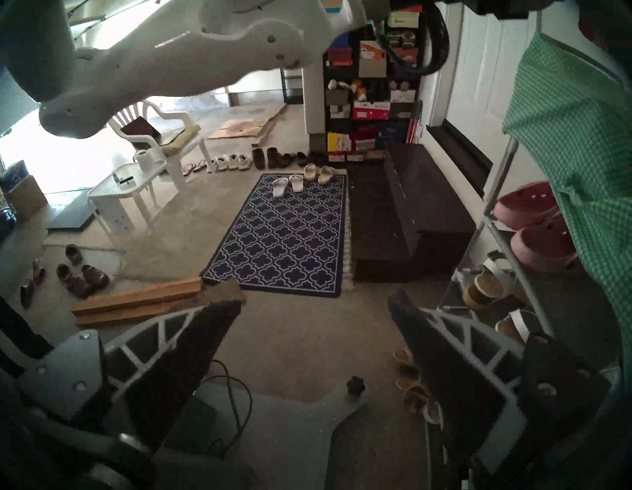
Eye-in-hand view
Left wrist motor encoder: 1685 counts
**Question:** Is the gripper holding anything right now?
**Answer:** No, the gripper's fingers are apart and there is nothing between them.

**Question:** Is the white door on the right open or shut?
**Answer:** Shut

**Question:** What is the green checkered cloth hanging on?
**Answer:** The green checkered cloth is draped over the metal rack on the right.

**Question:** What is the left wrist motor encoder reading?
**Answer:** The left wrist motor encoder reads 1685 counts.

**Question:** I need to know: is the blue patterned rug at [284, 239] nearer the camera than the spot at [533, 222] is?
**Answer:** no

